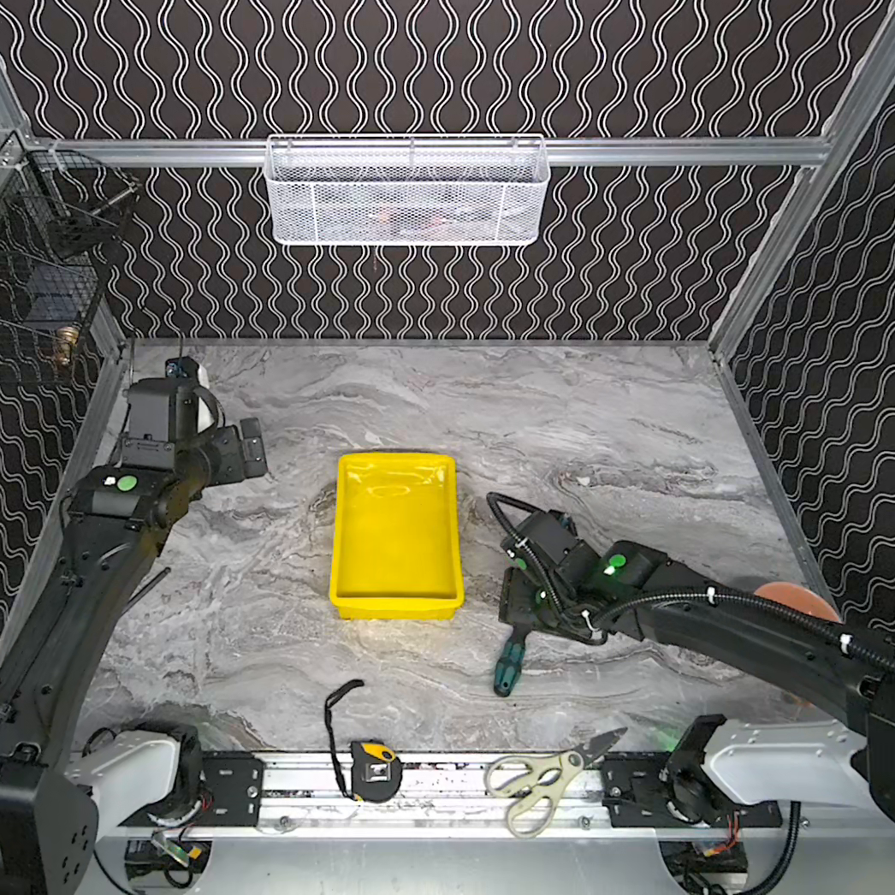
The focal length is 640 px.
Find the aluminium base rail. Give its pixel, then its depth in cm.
(548, 791), 75.5 cm
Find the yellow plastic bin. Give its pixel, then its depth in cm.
(397, 546), 97.1 cm
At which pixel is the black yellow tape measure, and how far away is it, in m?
(376, 768), 0.748 m
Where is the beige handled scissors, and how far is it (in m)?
(532, 785), 0.763 m
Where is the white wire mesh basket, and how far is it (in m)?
(379, 179), 0.606 m
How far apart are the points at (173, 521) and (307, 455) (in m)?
0.507
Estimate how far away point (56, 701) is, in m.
0.426
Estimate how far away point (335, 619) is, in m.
0.895
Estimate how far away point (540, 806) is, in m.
0.754
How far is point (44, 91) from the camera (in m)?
0.899
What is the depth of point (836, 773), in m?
0.502
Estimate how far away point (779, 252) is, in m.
1.071
